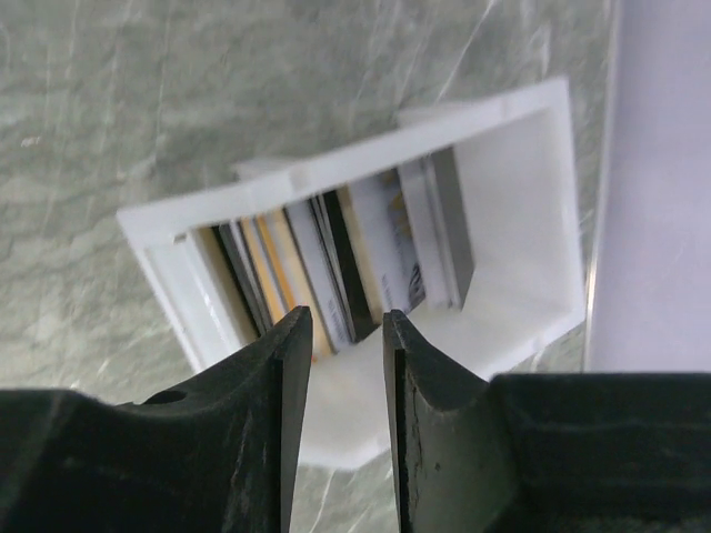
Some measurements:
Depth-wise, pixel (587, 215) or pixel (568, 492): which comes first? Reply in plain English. Comparing pixel (587, 215) with pixel (568, 492), the nearer to the camera is pixel (568, 492).
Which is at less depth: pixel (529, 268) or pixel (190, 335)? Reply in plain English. In the comparison between pixel (529, 268) and pixel (190, 335), the closer to the camera is pixel (190, 335).
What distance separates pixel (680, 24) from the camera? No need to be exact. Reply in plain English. From where the picture was taken, pixel (680, 24) is about 30 cm away.
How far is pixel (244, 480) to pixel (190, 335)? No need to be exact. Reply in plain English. From pixel (244, 480) to pixel (190, 335) it is 12 cm.
